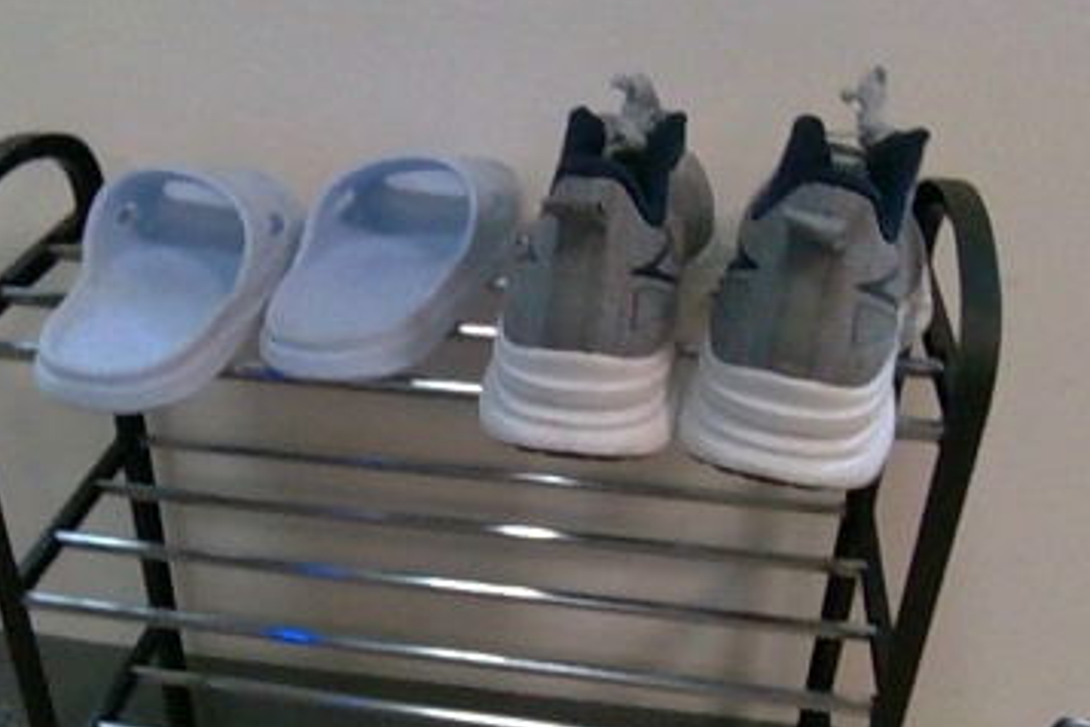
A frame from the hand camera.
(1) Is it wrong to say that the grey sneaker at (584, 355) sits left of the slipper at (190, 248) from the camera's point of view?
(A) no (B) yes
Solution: (B) yes
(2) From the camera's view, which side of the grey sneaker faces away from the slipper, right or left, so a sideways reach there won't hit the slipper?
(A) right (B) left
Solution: (A) right
